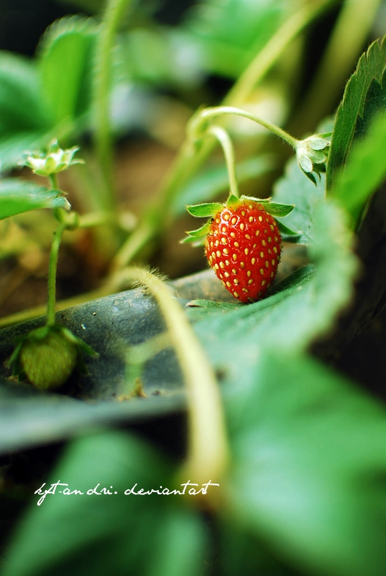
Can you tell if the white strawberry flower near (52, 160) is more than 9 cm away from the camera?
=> Yep
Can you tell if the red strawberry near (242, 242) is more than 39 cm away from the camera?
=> Nope
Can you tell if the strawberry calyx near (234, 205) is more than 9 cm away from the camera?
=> Yep
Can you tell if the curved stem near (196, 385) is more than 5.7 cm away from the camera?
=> Yep
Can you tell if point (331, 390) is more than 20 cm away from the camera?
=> Nope
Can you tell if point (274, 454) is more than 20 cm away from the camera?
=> Nope
